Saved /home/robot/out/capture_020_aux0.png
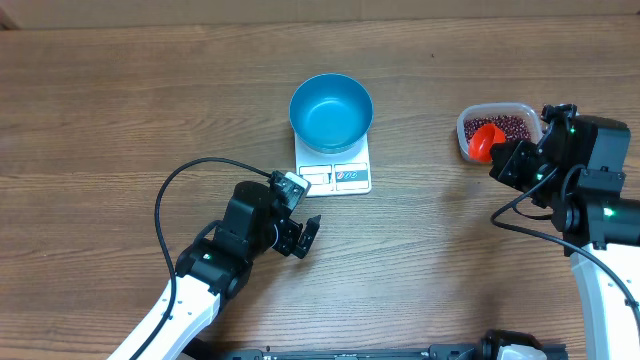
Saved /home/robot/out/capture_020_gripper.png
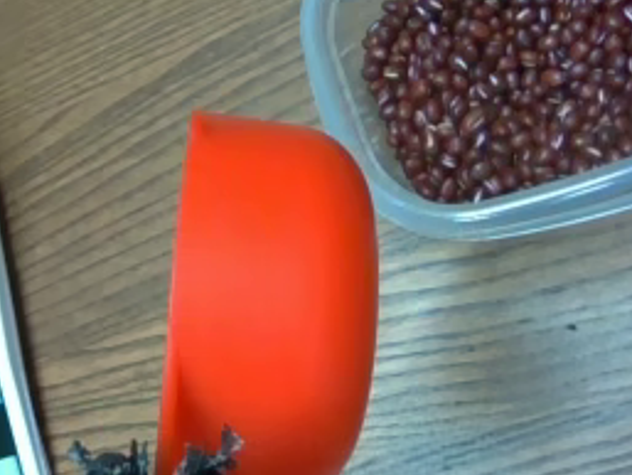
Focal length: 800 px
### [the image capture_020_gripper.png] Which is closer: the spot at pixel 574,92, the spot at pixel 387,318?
The spot at pixel 574,92.

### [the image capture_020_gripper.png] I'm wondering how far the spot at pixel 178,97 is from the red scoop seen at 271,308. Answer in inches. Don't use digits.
Eleven inches.

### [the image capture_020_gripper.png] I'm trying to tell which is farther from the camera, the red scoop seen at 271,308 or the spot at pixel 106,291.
The spot at pixel 106,291.

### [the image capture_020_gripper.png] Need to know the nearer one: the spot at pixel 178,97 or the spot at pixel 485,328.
The spot at pixel 485,328.

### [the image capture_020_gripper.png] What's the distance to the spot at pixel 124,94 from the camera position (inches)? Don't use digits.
Fifteen inches.

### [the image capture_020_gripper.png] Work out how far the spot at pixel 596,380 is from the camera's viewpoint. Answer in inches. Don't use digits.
Twelve inches.

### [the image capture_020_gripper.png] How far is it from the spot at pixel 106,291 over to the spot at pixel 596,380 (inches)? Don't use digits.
Eight inches.

